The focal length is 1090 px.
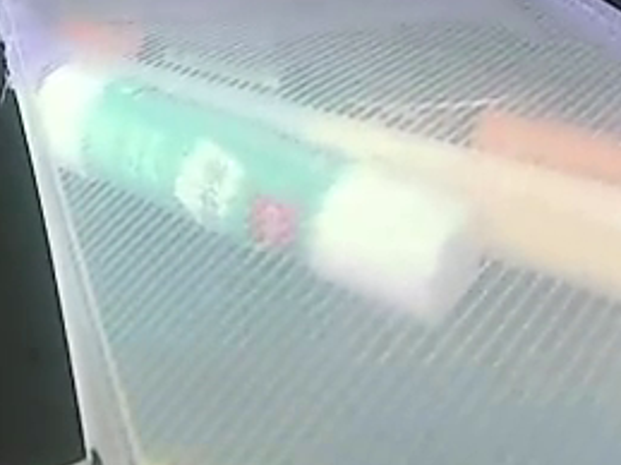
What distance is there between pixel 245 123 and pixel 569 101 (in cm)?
7.5

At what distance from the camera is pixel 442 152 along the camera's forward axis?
235 mm

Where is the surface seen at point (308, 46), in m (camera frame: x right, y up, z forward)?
(-0.001, 0.043, 0.256)

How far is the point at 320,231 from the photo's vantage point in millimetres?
212

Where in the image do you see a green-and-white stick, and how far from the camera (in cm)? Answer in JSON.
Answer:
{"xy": [212, 183], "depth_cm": 22.2}

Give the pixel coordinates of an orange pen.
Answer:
[593, 152]

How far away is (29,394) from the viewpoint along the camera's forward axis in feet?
0.85

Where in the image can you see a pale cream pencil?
(617,245)

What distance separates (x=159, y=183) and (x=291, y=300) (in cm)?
4.2

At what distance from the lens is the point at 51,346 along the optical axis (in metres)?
0.26

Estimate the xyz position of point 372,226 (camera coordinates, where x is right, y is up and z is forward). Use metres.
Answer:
(0.012, 0.001, 0.212)

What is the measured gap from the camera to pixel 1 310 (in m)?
0.26

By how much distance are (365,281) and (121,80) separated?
0.07 m

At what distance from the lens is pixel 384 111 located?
0.797 feet

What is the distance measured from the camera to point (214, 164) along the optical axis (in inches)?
8.81

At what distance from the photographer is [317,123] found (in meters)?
0.24
